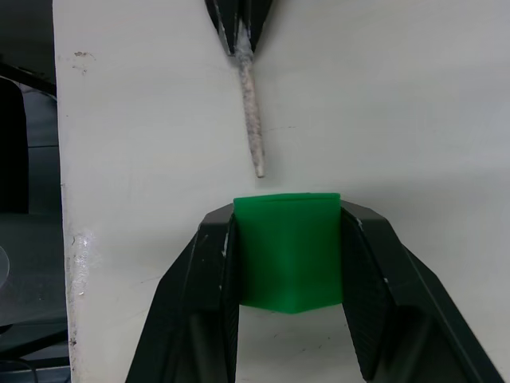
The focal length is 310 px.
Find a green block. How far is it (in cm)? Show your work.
Pixel: (289, 231)
Opposite edges: (286, 194), (291, 312)
Size in pixels = sqrt((291 - 286)^2 + (312 - 194)^2) = 118 px
Actual size: about 2.9 cm
Depth = focal length * actual size / size in pixels = 310 * 2.9 / 118 = 7.6 cm
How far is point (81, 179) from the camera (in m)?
0.104
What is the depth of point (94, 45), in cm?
11.2
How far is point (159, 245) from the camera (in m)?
0.102
